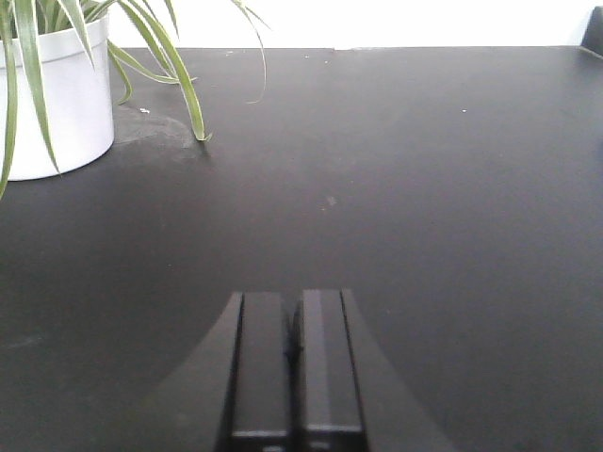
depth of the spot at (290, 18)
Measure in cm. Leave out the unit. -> 78.7
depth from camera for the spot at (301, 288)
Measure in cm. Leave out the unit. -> 32.2
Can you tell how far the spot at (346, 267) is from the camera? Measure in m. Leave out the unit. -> 0.341
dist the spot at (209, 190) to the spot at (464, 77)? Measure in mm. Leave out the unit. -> 456
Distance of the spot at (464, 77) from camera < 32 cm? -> No
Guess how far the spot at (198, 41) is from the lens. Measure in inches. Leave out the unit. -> 31.5
